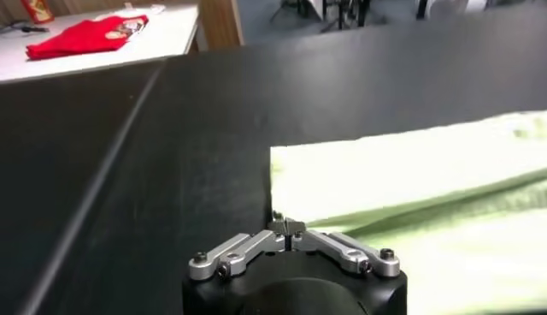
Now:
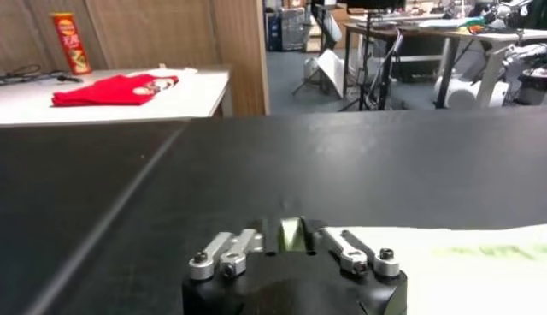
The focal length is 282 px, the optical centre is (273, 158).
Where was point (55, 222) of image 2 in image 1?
[74, 156]
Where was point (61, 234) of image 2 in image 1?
[82, 163]
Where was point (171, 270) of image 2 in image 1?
[173, 175]
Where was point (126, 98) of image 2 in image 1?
[101, 44]
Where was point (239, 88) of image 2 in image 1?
[211, 22]
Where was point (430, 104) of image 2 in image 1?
[411, 15]
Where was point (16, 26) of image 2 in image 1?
out of view
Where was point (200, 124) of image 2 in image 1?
[178, 61]
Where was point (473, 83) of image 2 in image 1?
out of view
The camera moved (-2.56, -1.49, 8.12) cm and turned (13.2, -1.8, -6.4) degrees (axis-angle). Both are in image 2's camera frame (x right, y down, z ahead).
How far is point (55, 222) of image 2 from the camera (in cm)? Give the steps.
Match in image 1: (74, 156)
Lens distortion: small
Without the rotation = (74, 156) rotated by (-13.2, 1.8, 6.4) degrees = (82, 199)
Disparity in x = 82 - 55 = 27 px
Pixels from centre = 82 - 273 = -191 px
Depth = (focal length · move right - pixels from centre · move ahead) / disparity = (282 · (-2.56) - (-191) · 8.12) / 27 = (-721.92 - (-1550.92)) / 27 = 829 / 27 = 30.7 cm
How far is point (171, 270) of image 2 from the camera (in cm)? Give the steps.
Match in image 1: (173, 175)
Lens distortion: small
Without the rotation = (173, 175) rotated by (-13.2, 1.8, 6.4) degrees = (174, 230)
Disparity in y = 230 - 270 = -40 px
Pixels from centre = 230 - 158 = 72 px
Depth = (focal length · move down - pixels from centre · move ahead) / disparity = (282 · (-1.49) - 72 · 8.12) / (-40) = (-420.18 - 584.64) / (-40) = -1004.82 / (-40) = 25.1 cm
